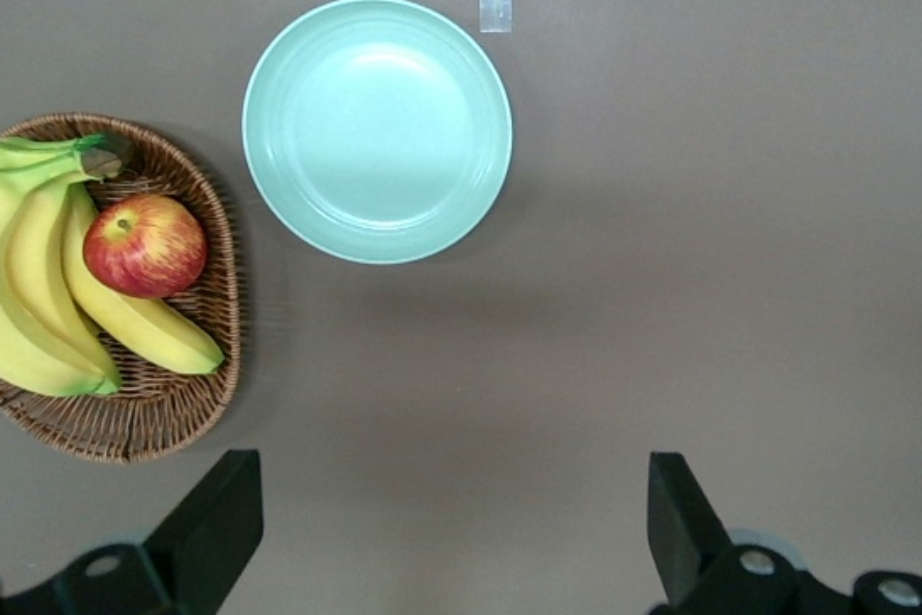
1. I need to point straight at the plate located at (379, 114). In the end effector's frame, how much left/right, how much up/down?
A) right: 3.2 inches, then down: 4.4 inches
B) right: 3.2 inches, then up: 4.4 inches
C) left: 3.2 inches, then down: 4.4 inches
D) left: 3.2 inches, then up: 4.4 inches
D)
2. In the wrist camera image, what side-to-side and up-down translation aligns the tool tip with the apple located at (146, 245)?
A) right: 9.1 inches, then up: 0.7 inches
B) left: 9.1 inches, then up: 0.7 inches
B)
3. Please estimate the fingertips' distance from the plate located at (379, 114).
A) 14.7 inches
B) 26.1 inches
A)
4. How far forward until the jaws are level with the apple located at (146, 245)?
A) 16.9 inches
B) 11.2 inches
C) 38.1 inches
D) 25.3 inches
B)
